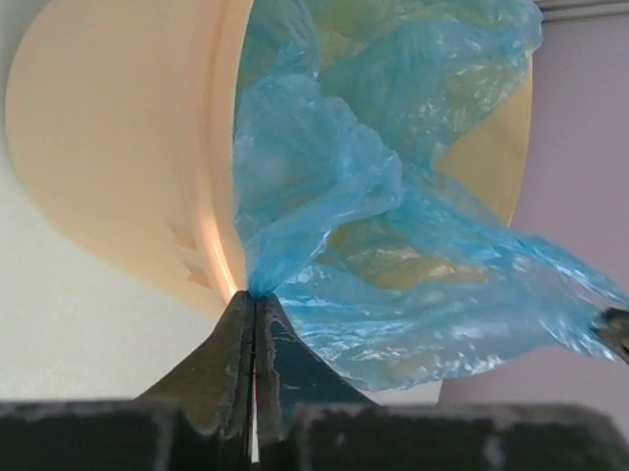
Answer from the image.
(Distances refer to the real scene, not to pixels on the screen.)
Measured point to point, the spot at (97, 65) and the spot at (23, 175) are 14.8 centimeters apart.
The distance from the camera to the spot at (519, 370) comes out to 89.2 centimeters.
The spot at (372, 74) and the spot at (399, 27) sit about 2.6 centimeters from each other.
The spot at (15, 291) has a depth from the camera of 35.8 centimeters.
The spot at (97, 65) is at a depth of 22.7 centimeters.
